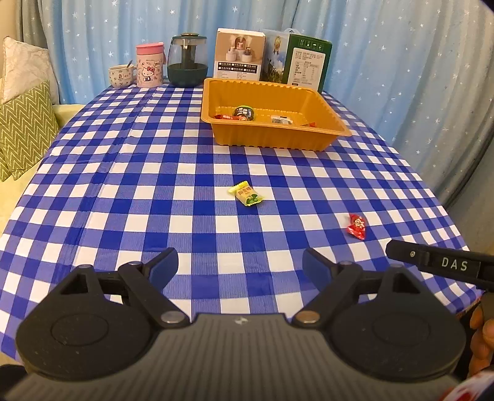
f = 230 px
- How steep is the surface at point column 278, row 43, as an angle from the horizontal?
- ~89°
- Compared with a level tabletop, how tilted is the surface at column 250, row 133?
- ~70°
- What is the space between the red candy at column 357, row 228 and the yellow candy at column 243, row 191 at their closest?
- ~12.4 centimetres
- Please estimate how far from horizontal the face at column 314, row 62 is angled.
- ~88°
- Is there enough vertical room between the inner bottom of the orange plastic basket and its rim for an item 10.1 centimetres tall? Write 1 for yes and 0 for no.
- 0
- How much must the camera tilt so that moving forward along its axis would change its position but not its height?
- ~45°
